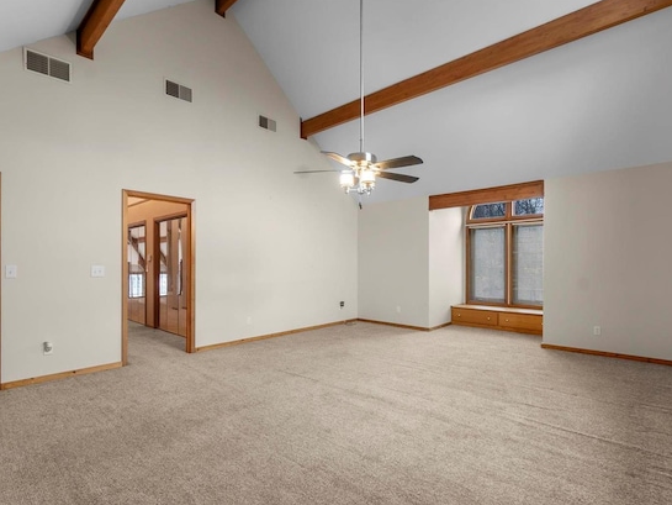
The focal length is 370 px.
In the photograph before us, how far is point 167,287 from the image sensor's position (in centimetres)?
701

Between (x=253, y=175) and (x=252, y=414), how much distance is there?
4.01 metres

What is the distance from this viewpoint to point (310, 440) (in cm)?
267

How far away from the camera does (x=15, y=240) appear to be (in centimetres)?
395

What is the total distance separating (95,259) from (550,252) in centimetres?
622

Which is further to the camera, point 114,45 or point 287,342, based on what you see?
point 287,342

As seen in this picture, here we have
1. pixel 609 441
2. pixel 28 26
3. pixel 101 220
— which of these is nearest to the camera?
pixel 609 441

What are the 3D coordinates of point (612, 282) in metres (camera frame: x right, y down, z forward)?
(3.86, 0.42, 4.98)

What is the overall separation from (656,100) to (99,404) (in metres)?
6.59

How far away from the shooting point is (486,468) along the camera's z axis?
2.26m

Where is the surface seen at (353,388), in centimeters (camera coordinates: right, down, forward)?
(18, 140, 378)

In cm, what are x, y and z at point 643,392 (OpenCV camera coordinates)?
(310, 141, 356)

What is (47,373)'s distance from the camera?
411 centimetres

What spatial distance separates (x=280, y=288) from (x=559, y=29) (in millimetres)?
5189

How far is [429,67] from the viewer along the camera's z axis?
188 inches

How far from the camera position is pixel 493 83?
465cm

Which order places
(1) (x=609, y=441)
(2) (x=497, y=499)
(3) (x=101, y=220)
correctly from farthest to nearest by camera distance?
1. (3) (x=101, y=220)
2. (1) (x=609, y=441)
3. (2) (x=497, y=499)

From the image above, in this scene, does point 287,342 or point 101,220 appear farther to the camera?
point 287,342

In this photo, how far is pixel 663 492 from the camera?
1981 mm

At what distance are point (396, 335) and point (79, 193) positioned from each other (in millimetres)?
5064

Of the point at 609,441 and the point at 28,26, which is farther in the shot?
the point at 28,26

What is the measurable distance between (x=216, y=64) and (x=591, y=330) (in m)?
6.79

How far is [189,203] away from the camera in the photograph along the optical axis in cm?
532
